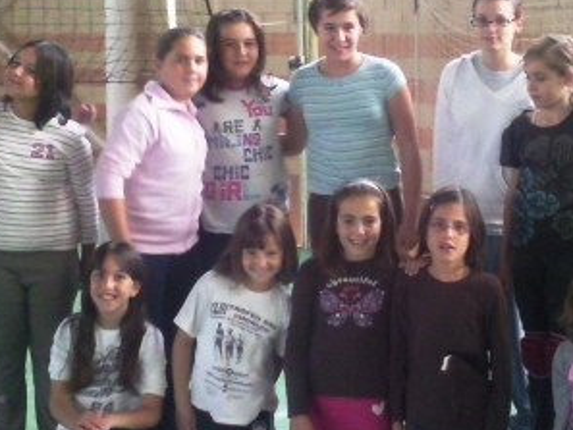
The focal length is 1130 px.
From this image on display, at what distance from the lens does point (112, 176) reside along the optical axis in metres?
3.39

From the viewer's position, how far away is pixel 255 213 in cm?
326

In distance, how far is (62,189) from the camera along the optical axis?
3.52 m

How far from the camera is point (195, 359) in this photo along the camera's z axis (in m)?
3.35

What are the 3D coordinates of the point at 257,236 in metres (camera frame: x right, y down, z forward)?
(-0.08, 0.06, 3.24)

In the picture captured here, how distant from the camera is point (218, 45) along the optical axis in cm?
356

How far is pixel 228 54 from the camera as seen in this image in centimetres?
355

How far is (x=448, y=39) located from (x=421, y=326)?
5866mm

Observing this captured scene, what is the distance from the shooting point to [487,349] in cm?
307

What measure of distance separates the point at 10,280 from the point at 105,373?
434 millimetres

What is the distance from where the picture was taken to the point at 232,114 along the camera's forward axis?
360cm

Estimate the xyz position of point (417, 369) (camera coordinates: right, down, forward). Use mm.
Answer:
(356, 418, 3070)

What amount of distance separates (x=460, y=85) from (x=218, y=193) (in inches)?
33.2

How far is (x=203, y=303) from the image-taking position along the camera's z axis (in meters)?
3.32

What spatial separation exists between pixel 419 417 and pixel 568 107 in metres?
0.99

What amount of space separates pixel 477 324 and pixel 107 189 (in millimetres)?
1160

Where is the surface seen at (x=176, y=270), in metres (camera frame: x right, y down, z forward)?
(-0.34, 0.17, 3.59)

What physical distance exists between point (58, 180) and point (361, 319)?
1047 millimetres
